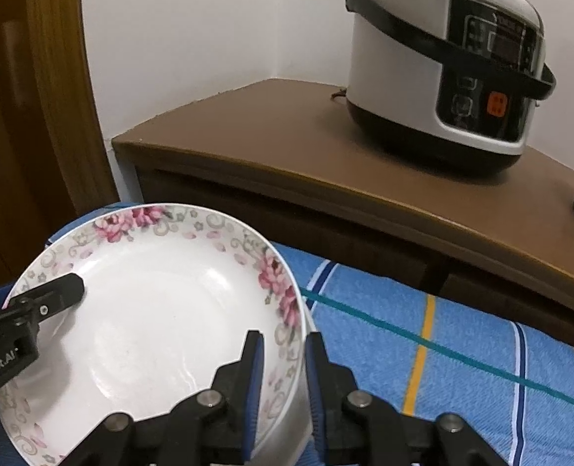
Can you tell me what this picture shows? A white plate with a pink floral rim stands upright near black gripper parts on a blue striped cloth, with a silver and black cooker on a brown ledge behind it.
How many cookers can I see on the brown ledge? There is one cooker.
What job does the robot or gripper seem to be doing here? It seems to be handling a plate.
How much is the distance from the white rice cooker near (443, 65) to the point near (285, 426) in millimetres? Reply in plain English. About 259 mm, straight-line.
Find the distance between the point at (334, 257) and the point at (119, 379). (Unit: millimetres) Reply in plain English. Around 193 mm.
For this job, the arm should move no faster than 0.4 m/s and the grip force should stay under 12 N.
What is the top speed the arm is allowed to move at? 0.4 m/s
